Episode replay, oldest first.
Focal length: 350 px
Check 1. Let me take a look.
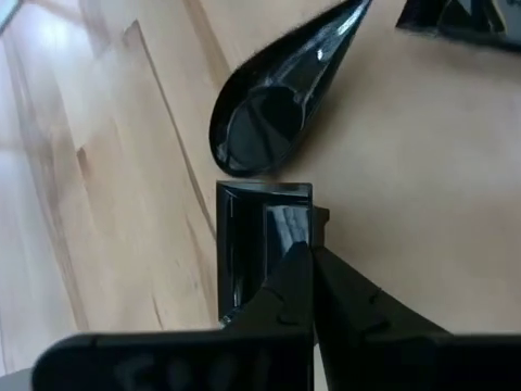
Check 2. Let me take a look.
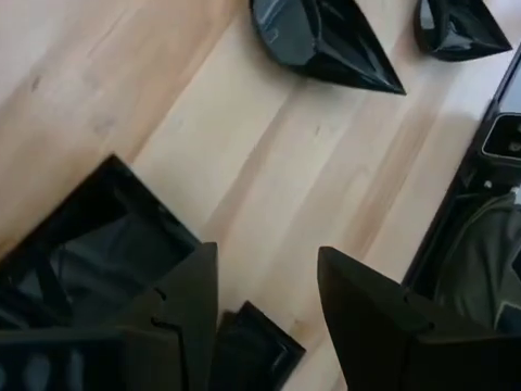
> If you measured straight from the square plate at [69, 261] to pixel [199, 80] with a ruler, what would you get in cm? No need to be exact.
8
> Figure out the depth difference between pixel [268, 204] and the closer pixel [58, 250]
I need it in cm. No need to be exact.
7
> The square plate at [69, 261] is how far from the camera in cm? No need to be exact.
11
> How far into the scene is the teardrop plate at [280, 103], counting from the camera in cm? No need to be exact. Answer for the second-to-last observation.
15
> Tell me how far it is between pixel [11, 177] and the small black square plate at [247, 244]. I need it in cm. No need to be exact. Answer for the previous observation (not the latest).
26
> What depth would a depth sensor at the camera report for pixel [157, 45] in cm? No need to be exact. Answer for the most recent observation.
13
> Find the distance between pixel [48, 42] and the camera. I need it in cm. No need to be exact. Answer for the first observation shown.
28
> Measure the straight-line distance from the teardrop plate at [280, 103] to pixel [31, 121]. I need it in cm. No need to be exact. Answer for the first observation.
23
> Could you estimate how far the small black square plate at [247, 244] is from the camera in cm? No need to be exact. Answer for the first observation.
13
